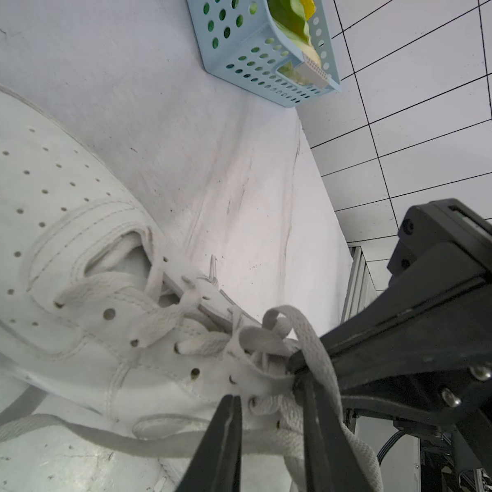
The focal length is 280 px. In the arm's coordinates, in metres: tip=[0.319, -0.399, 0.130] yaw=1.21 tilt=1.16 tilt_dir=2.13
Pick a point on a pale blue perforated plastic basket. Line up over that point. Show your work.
Pale blue perforated plastic basket: at (244, 46)
Spot straight below the gripper: (211, 397)
Offset right in the image: about 0.043 m
Offset up in the image: about 0.246 m
Image right, in the arm's axes = (cos(yaw), sin(yaw)) = (cos(1.21), sin(1.21)) = (0.353, 0.936)
Image up, in the arm's axes = (-sin(yaw), cos(yaw)) = (-0.936, 0.353)
Move = offset right * image right + offset up * image up = 0.043 * (0.353, 0.936) + 0.246 * (-0.936, 0.353) = (-0.215, 0.127) m
New position = tip + move = (0.319, -0.399) + (-0.215, 0.127) = (0.104, -0.272) m
Distance to move = sqrt((-0.215)^2 + 0.127^2) = 0.250 m
Already lined up (within 0.02 m)? 0.250 >= 0.02, so no
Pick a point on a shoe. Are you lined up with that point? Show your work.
Shoe: at (1, 233)
Spot straight below the gripper: (211, 397)
Offset right in the image: about -0.069 m
Offset up in the image: about 0.049 m
Image right, in the arm's axes = (cos(yaw), sin(yaw)) = (cos(1.21), sin(1.21)) = (0.353, 0.936)
Image up, in the arm's axes = (-sin(yaw), cos(yaw)) = (-0.936, 0.353)
Move = offset right * image right + offset up * image up = -0.069 * (0.353, 0.936) + 0.049 * (-0.936, 0.353) = (-0.070, -0.047) m
New position = tip + move = (0.319, -0.399) + (-0.070, -0.047) = (0.249, -0.446) m
Distance to move = sqrt((-0.070)^2 + (-0.047)^2) = 0.084 m
Lined up (within 0.02 m)? 0.084 >= 0.02, so no
